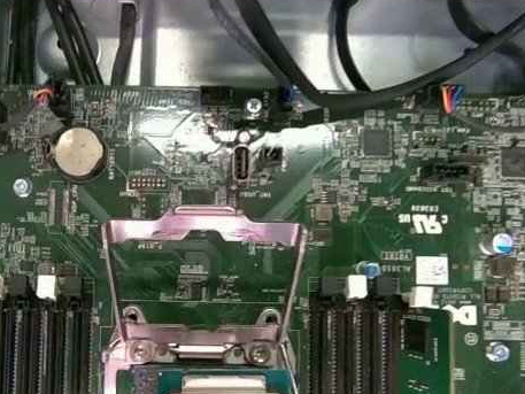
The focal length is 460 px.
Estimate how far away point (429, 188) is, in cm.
18.8
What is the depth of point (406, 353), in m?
0.172
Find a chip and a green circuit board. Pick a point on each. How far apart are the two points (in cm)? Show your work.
Chip: pixel (376, 138), depth ~ 19.0 cm
Green circuit board: pixel (399, 190), depth ~ 18.8 cm
Gap across the image ~ 2.4 cm
Depth gap = 19.0 - 18.8 = 0.2 cm
Total distance = sqrt(gap across the image**2 + depth gap**2) = sqrt(2.4**2 + 0.2**2) = 2.4 cm
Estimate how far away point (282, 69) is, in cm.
15.8
